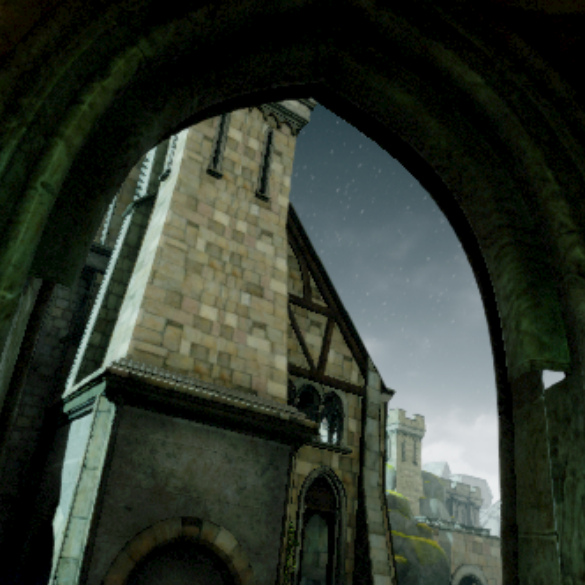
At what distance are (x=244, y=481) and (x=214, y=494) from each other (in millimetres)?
783

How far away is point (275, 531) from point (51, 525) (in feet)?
16.1

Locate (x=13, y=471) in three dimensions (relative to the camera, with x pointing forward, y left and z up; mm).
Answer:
(14056, 7225, -4635)

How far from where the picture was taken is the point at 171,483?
1138cm

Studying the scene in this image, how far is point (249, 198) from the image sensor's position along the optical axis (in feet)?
52.9

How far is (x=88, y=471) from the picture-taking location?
10584 mm

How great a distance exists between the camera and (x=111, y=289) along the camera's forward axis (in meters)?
14.4

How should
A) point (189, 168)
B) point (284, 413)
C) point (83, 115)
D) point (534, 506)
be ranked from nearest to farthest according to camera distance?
point (83, 115) → point (534, 506) → point (284, 413) → point (189, 168)

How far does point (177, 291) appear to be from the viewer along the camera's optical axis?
13.5m

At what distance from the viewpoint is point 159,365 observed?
1249cm

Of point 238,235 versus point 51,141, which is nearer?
point 51,141

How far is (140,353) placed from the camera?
12.3m

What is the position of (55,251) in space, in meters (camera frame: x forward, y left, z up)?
(1.37, 0.59, 0.10)

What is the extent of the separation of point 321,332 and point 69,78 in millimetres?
17828

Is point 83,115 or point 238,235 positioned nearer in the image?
point 83,115

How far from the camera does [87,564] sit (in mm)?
9907

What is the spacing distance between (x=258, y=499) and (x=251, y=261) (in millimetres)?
6165

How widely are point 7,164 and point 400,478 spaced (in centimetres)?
6009

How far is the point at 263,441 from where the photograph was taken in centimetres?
1295

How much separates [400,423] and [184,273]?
162ft

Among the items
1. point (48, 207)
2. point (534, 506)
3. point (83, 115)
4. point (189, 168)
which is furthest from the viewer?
point (189, 168)

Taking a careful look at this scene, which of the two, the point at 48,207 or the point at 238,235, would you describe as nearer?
the point at 48,207

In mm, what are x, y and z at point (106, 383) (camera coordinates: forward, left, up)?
(11066, 3747, -1839)
